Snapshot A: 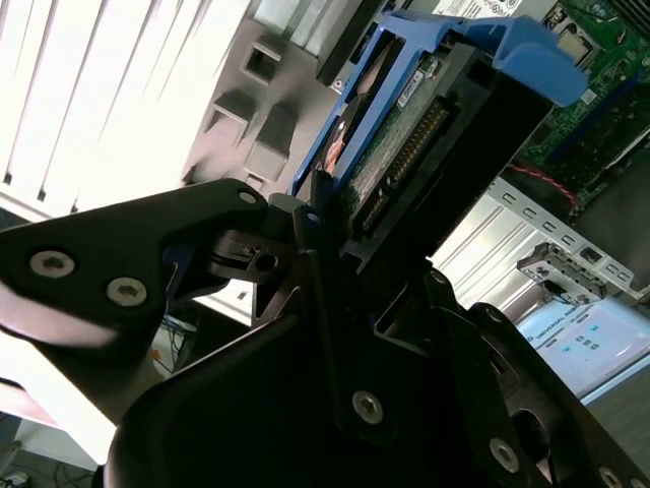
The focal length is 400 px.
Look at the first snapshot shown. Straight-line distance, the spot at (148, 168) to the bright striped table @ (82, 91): 0.101 m.
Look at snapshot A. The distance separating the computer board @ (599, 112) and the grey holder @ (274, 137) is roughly 0.333 m.
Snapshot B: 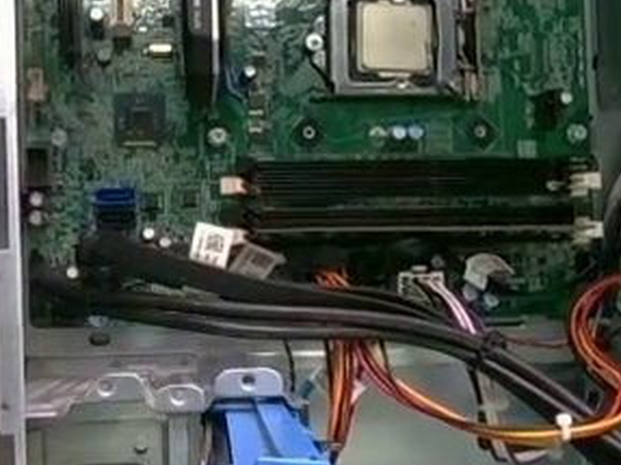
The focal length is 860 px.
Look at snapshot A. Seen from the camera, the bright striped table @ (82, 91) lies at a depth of 0.426 m.
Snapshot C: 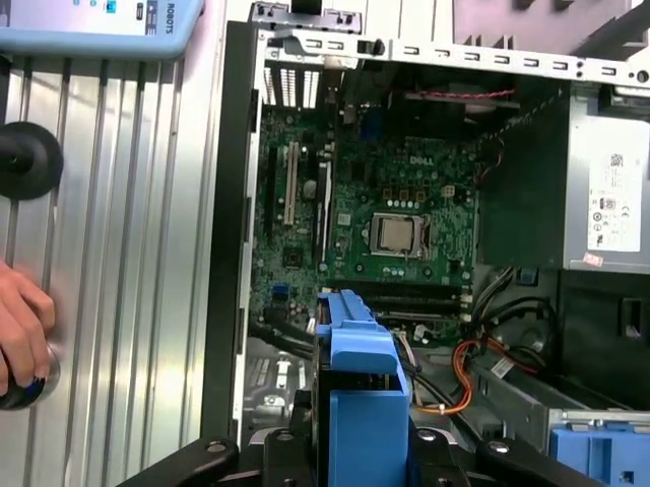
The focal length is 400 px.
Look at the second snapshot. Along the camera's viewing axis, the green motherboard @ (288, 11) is 0.374 m out.
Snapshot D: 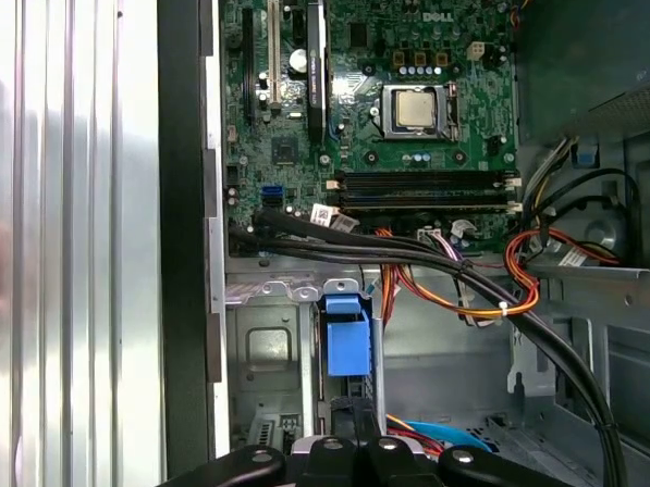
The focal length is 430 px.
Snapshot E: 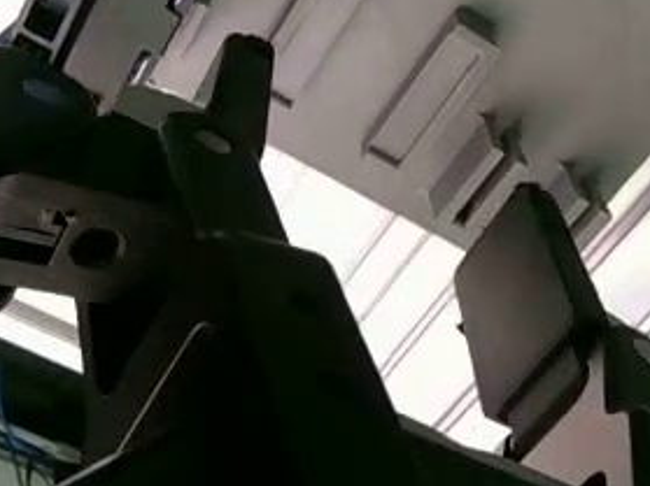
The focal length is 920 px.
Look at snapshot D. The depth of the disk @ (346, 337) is 0.212 m.
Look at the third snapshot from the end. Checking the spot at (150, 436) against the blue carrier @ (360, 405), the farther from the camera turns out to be the spot at (150, 436).
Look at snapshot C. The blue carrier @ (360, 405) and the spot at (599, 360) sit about 0.376 m from each other.
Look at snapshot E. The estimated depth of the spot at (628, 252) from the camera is 0.357 m.
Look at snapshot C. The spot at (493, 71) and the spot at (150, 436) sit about 0.477 m from each other.
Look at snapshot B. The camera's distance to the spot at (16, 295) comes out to 0.201 m.
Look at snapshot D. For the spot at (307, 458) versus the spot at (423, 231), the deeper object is the spot at (423, 231).
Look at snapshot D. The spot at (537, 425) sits 0.347 m from the camera.
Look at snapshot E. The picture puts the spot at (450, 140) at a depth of 0.322 m.
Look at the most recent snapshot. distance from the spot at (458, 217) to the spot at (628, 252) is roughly 0.080 m
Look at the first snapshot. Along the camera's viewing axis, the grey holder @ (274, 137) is 0.340 m out.
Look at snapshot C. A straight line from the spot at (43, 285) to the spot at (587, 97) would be 0.541 m long.
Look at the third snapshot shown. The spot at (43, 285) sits 0.427 m from the camera.
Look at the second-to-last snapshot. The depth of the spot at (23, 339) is 0.354 m.
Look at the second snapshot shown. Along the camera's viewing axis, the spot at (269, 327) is 0.287 m out.
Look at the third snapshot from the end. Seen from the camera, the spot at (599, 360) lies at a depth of 0.379 m.
